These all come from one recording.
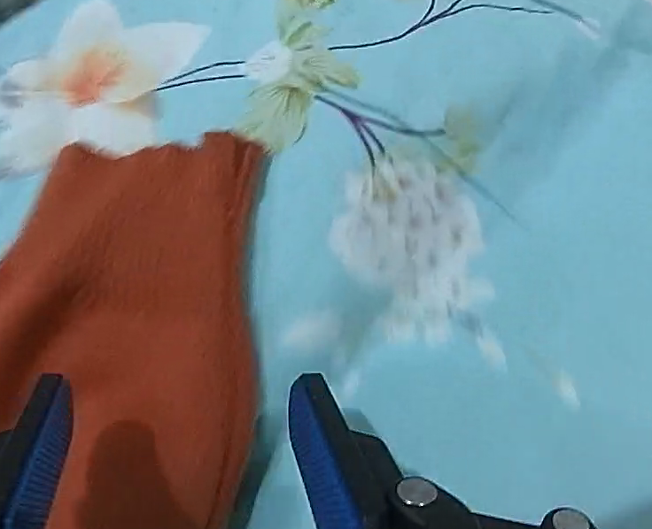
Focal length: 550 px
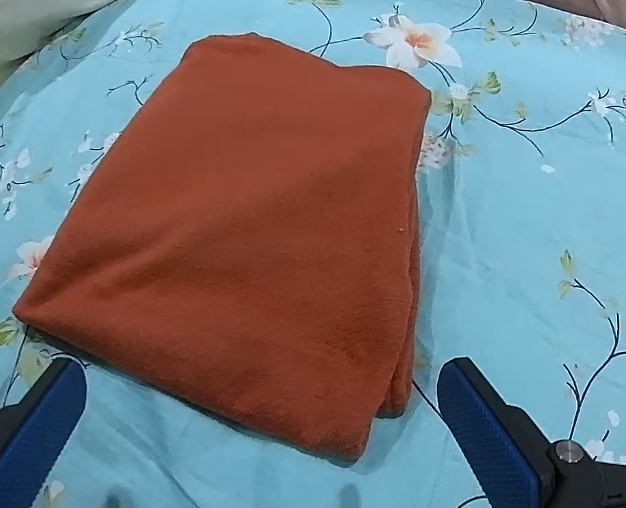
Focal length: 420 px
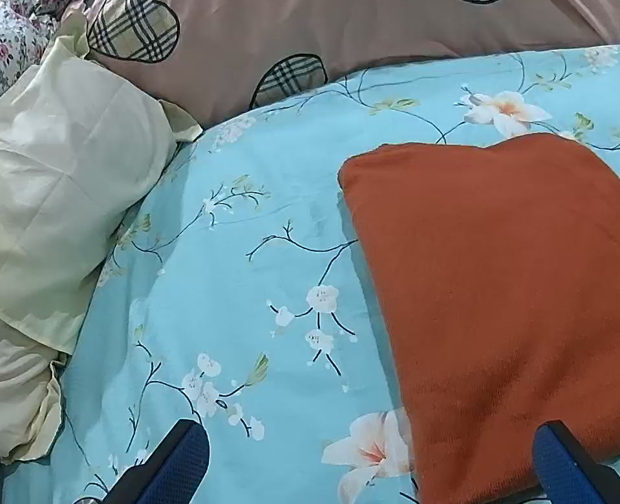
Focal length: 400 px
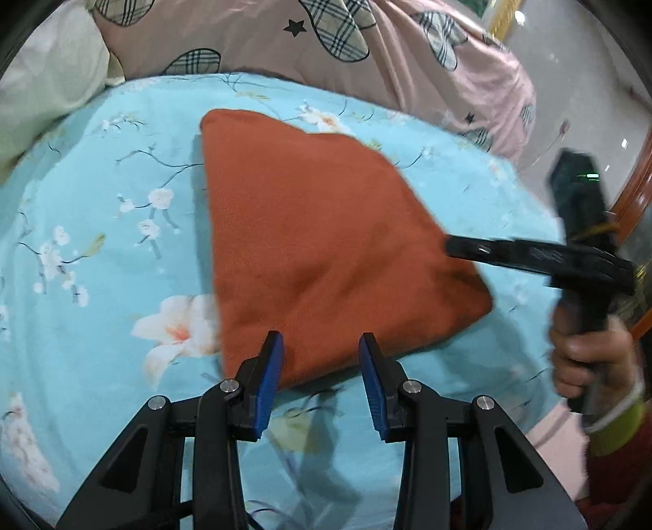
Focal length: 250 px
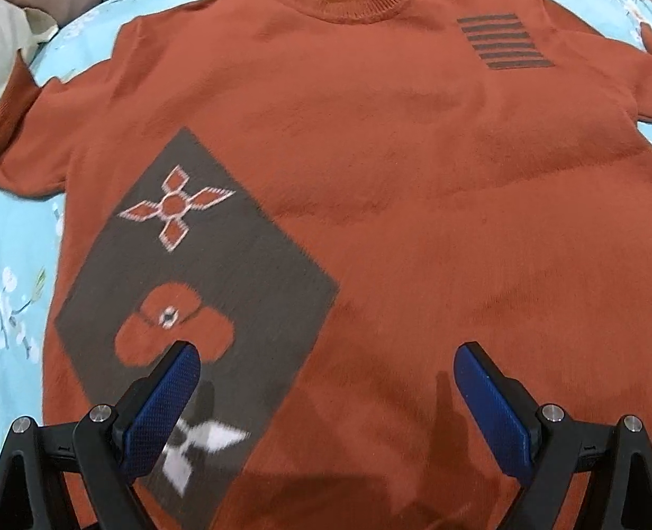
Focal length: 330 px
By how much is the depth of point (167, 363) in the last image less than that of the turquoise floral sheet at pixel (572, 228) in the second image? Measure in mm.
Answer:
168
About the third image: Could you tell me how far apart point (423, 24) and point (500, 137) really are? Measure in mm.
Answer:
252
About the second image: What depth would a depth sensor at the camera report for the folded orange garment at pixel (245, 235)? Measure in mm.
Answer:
244
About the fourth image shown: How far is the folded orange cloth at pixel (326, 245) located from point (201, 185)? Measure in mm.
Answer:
156
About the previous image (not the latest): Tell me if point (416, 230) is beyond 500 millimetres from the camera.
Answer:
no
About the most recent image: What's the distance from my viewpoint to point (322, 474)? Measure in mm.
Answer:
128
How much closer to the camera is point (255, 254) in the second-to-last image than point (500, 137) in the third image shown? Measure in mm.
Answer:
263
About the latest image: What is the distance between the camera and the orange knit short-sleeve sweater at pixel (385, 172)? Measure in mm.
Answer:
183
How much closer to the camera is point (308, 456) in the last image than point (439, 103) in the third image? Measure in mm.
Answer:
359
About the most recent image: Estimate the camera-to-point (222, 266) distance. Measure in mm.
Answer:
172
